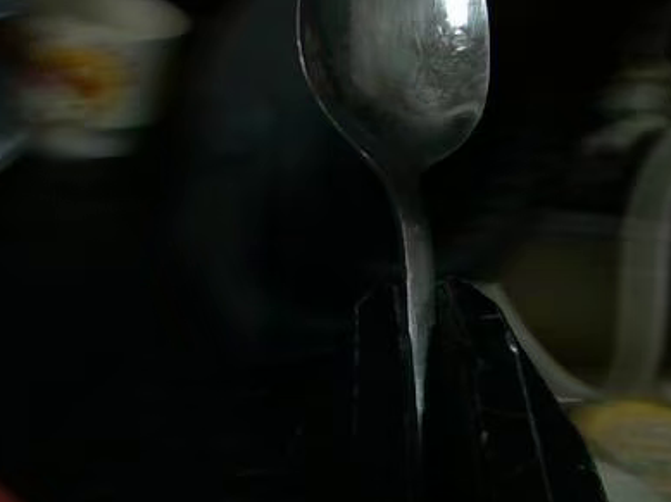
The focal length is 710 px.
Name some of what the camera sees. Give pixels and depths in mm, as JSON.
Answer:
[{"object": "metal spoon", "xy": [395, 23], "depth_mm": 118}]

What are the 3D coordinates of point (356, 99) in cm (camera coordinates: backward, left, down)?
(-11.8, -0.4, -2.6)

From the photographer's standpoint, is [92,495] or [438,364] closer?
[438,364]

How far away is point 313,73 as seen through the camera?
12.0cm

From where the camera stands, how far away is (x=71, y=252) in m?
0.36

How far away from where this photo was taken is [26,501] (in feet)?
0.81

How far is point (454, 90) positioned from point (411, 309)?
0.141ft

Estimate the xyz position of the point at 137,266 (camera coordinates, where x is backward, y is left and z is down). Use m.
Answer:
(-0.363, 0.101, 0.007)

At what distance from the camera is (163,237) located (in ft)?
1.27

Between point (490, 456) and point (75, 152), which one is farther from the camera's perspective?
point (75, 152)

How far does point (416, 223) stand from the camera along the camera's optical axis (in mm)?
116

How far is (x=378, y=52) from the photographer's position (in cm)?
11.8

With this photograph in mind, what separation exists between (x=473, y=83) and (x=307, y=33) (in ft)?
0.10

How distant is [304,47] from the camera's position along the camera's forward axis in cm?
12.0

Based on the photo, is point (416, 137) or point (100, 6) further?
point (100, 6)

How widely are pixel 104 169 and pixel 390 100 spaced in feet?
1.11

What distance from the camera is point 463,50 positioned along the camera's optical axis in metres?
0.12
